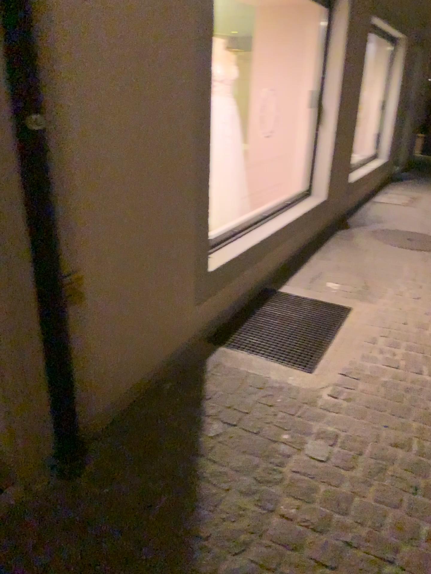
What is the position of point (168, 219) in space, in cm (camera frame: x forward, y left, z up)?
(229, 22, 29)

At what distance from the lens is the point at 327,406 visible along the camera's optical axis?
220 cm

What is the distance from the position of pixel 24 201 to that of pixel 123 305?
32.0 inches

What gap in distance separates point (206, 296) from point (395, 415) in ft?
4.10

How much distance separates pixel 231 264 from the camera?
10.2 ft

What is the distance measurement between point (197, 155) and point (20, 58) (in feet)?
4.13

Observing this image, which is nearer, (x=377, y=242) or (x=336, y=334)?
(x=336, y=334)

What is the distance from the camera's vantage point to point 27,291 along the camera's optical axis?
1457 millimetres

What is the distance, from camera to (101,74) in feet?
5.50

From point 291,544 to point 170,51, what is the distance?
1.96 metres

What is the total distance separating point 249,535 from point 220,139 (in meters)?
3.66

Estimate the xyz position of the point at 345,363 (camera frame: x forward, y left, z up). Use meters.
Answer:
(2.55, -0.70, -0.44)

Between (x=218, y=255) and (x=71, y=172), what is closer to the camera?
(x=71, y=172)

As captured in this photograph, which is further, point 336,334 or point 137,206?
point 336,334

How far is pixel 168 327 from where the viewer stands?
2.49 metres

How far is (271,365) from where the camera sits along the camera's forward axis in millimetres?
2525

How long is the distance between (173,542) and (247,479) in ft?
1.23

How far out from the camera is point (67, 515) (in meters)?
1.60

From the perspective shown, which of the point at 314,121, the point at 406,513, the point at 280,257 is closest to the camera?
the point at 406,513

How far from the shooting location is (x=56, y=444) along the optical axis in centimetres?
170

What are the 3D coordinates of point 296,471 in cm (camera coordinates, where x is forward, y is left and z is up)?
(182, -31, -73)

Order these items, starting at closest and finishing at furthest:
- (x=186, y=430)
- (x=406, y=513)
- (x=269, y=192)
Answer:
(x=406, y=513) < (x=186, y=430) < (x=269, y=192)

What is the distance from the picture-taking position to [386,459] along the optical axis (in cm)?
189
